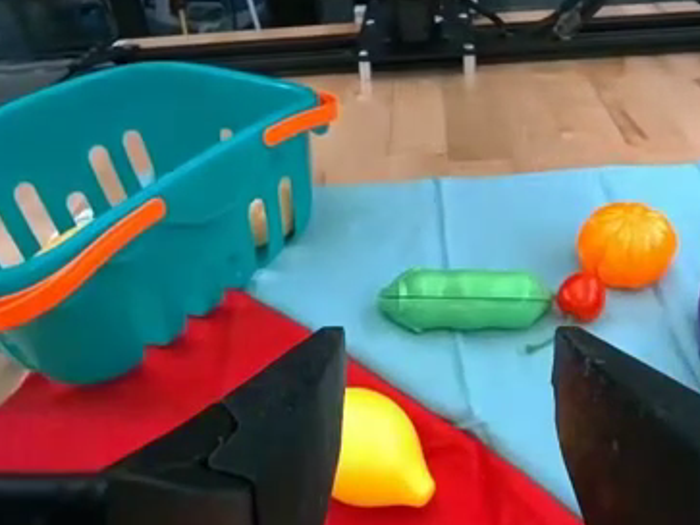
Operator: I'm wondering how far the surface at (324, 222) is from the surface at (249, 396). Tell me briefly.
Robot: approx 34.5cm
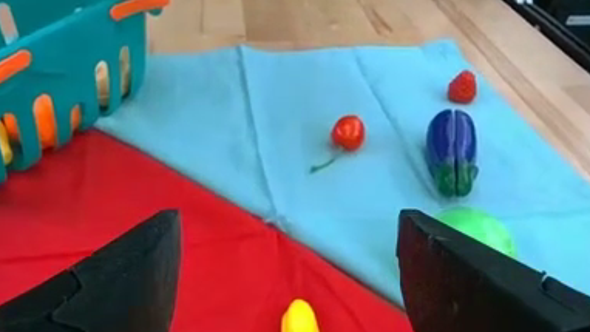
Operator: I'm wondering how far the surface at (450, 223) is from the surface at (76, 64). Tell me briefly.
Robot: approx 24.1cm
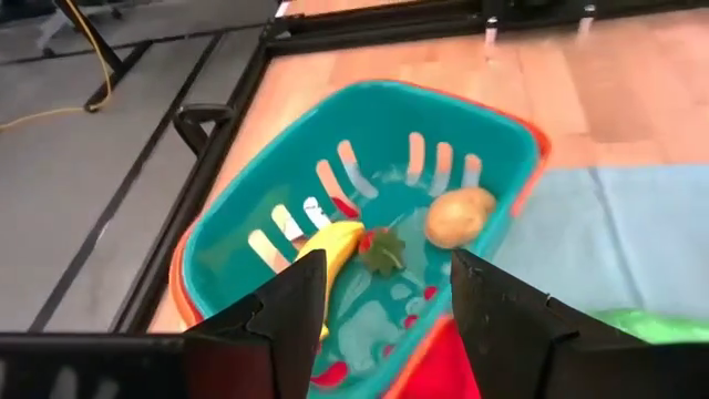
Operator: I'm wondering how far the surface at (140, 171) is from the surface at (182, 328). Tell me briefly.
Robot: approx 174.6cm
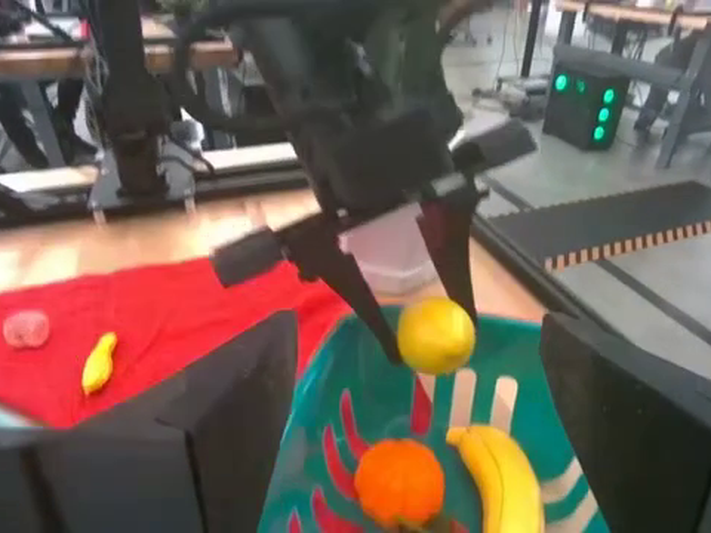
Operator: I'm wondering how far the surface at (576, 70) is from the surface at (612, 237). Tell me briefly.
Robot: approx 152.0cm
